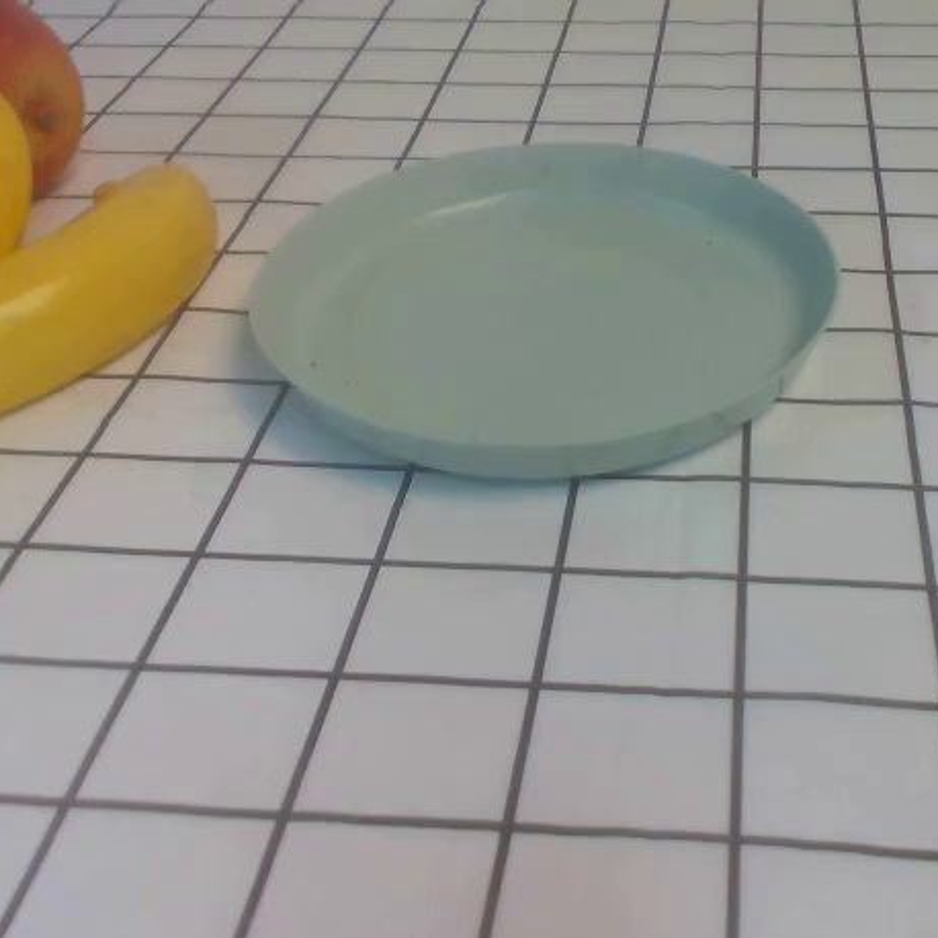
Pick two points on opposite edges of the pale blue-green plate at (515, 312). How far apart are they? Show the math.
Actual size ~ 18.6 cm
Edges: (252, 312), (828, 312)
Apparent size = 828 - 252 = 576 px
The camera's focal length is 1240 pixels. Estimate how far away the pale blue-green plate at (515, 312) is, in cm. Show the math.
Distance = focal length * actual size / apparent size = 1240 * 18.6 / 576 = 40.0 cm
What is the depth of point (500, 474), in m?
0.352
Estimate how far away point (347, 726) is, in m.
0.295
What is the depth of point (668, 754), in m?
0.288
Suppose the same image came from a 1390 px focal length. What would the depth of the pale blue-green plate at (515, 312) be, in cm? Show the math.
Distance = focal length * actual size / apparent size = 1390 * 18.6 / 576 = 44.9 cm
